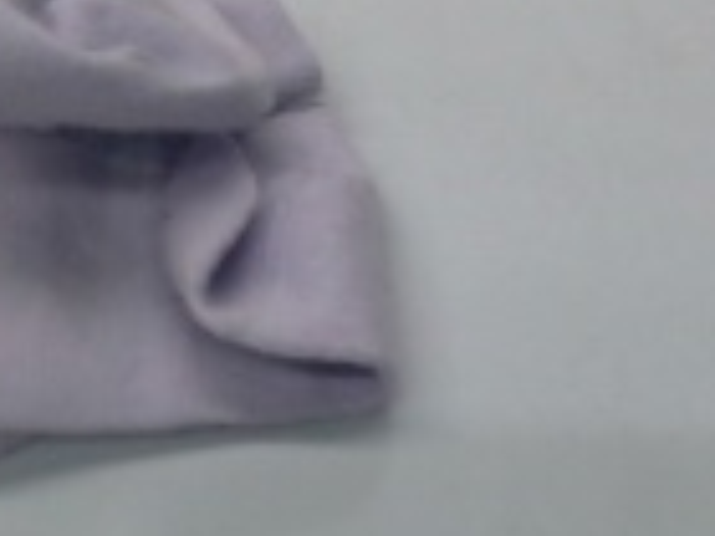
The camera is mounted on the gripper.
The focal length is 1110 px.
- What distance separates the folded lilac fleece cloth at x=130, y=216 from the camera?
(A) 9.7 centimetres
(B) 19.9 centimetres
- B
- Estimate the distance between the camera and the surface at x=646, y=487.
(A) 25.6 centimetres
(B) 8.9 centimetres
(C) 5.2 centimetres
(D) 15.1 centimetres
- D
- Say whether the white table covering at x=610, y=533 sits closer to the lens than the surface at x=431, y=308 does.
(A) No
(B) Yes
- B
- Let me know the depth of the surface at x=53, y=247.
(A) 78.1 centimetres
(B) 19.4 centimetres
(C) 9.6 centimetres
(D) 38.9 centimetres
- B
- Judging from the image, how far is the folded lilac fleece cloth at x=130, y=216 from the white table covering at x=610, y=533?
(A) 3.6 centimetres
(B) 10.1 centimetres
(C) 17.0 centimetres
(D) 6.0 centimetres
- B
- So how far away from us is the surface at x=74, y=370 in this picture?
(A) 27.9 centimetres
(B) 12.3 centimetres
(C) 8.1 centimetres
(D) 18.5 centimetres
- D
